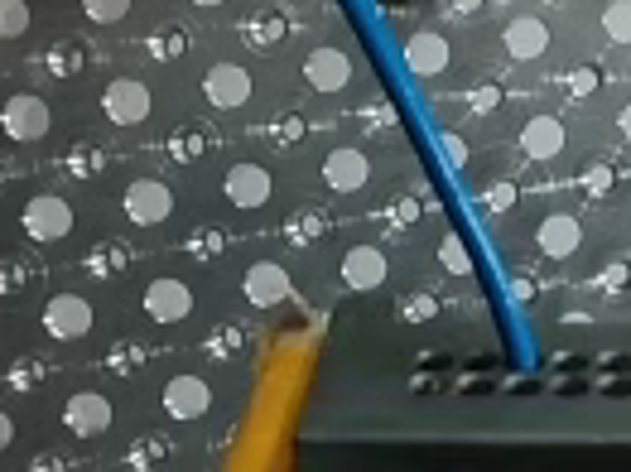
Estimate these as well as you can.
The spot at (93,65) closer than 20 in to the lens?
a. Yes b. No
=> a.
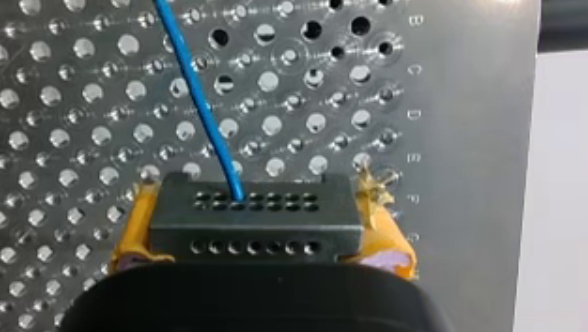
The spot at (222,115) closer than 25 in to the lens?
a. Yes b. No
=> a.
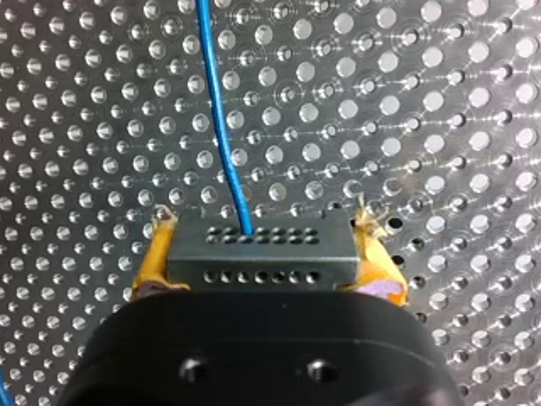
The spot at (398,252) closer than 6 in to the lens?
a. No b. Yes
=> a.
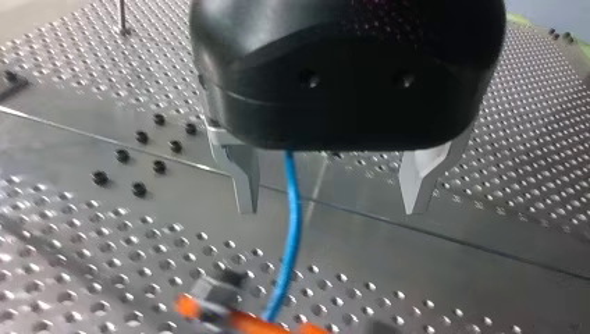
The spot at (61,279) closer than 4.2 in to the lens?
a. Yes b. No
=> b.
